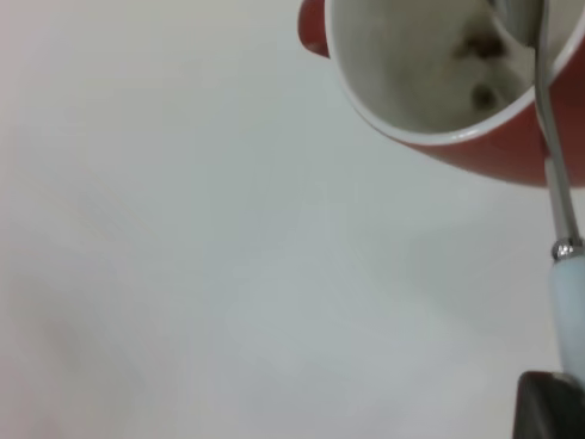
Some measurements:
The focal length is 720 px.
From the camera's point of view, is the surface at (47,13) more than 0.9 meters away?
no
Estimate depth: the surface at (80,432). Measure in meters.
0.450 meters
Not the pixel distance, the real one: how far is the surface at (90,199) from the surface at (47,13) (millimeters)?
138 millimeters
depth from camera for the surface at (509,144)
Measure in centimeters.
16.1 centimeters
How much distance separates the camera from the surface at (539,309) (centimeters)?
23.9 centimeters
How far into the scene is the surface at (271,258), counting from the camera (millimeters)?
332 millimeters
